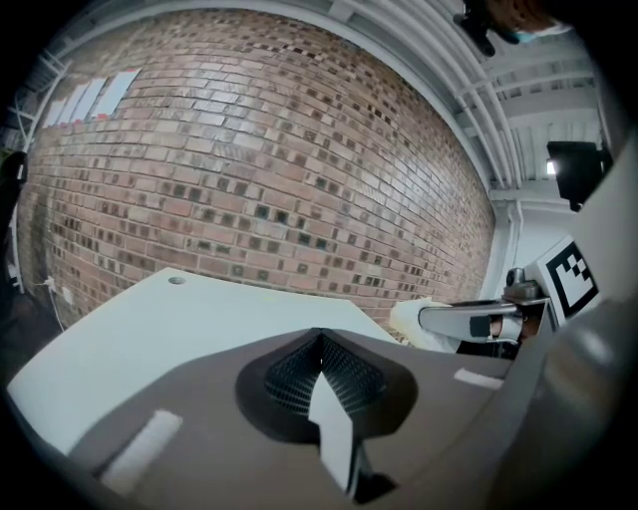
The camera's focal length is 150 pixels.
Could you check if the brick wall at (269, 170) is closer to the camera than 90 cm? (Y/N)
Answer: Y
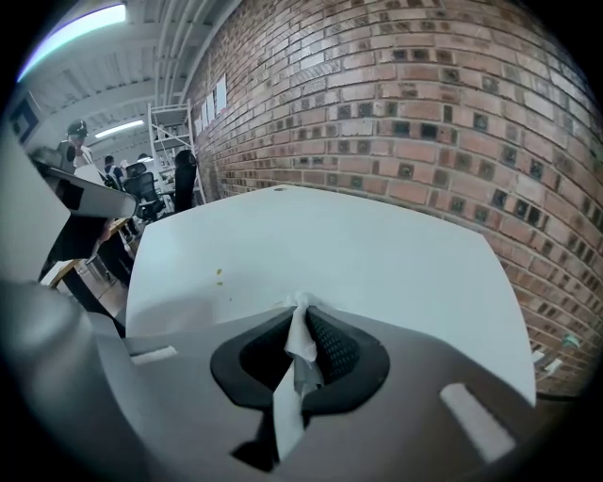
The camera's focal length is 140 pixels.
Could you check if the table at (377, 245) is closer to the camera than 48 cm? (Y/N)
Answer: Y
